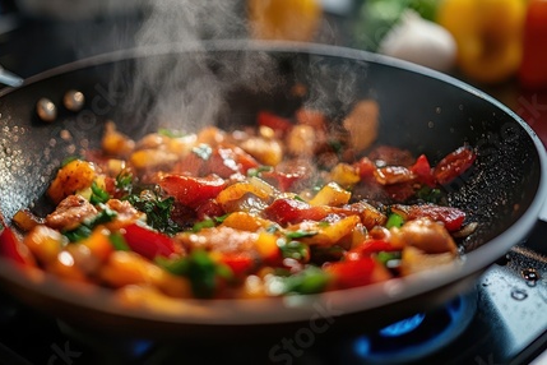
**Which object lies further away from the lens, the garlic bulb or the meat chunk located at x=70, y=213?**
the garlic bulb

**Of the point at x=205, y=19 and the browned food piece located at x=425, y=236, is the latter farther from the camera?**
no

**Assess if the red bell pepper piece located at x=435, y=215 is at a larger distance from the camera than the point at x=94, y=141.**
no

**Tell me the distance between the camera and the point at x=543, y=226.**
about 50.1 cm

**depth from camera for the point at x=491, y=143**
about 52.1 cm

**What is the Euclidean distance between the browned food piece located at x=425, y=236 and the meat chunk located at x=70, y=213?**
about 17.1 cm

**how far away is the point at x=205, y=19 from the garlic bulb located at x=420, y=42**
about 16.8 cm

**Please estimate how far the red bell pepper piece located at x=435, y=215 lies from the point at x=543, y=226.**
about 5.4 cm

